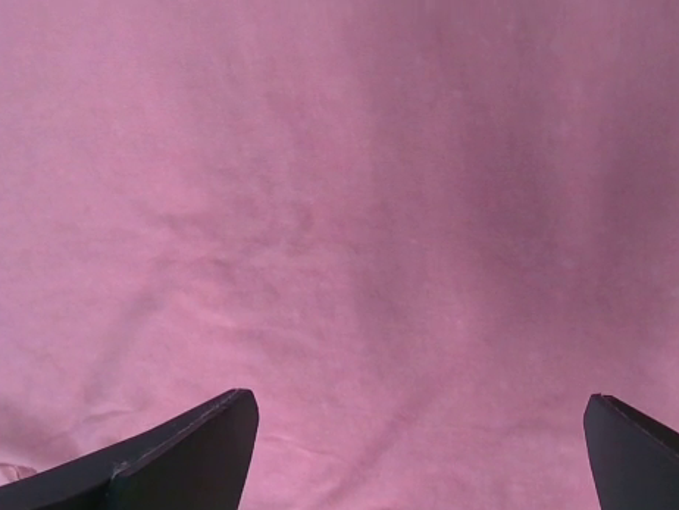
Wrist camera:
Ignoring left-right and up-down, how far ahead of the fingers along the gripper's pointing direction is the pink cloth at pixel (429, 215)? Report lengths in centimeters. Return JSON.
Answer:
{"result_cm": 6.8}
